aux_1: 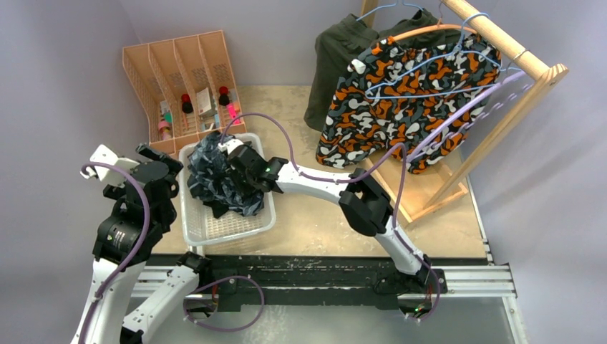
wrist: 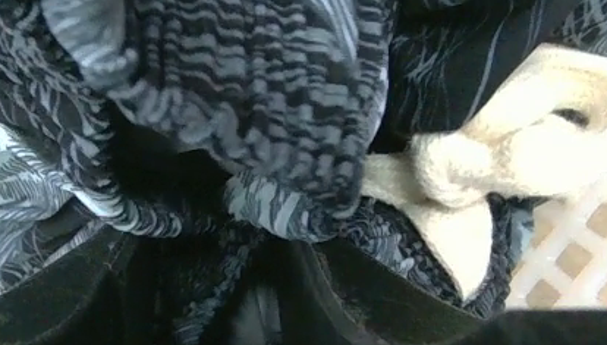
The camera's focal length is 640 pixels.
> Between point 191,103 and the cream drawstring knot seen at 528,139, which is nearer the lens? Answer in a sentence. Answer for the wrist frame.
Looking at the cream drawstring knot seen at 528,139 and point 191,103, the camera sits closer to point 191,103.
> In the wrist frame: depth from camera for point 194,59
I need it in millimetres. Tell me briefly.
Measured from the camera, point 194,59 is 75 millimeters away.
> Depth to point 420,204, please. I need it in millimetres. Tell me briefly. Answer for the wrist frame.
Point 420,204 is at a depth of 118 millimeters.
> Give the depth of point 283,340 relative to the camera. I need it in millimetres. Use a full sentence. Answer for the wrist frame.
The distance between the camera and point 283,340 comes out to 122 millimeters.
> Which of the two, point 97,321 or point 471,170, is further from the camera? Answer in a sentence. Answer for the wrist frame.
Of point 97,321 and point 471,170, the one farther from the camera is point 471,170.
